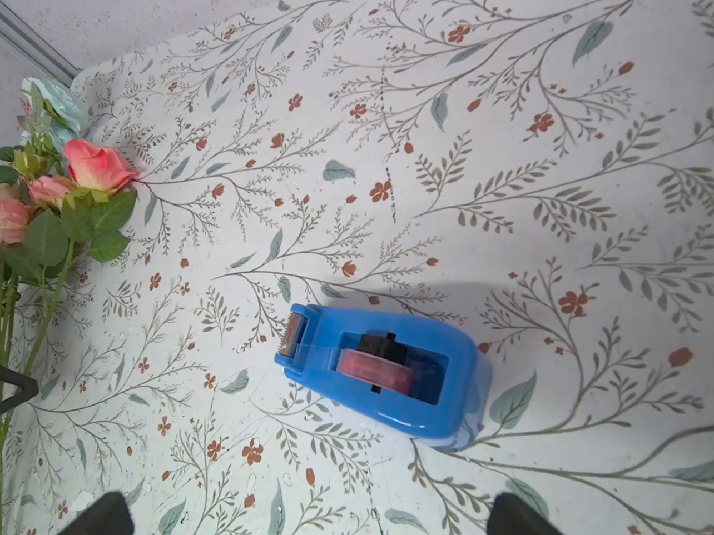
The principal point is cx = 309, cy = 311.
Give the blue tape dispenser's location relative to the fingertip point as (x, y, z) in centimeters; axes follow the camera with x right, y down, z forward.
[4.3, -2.1, 8.8]
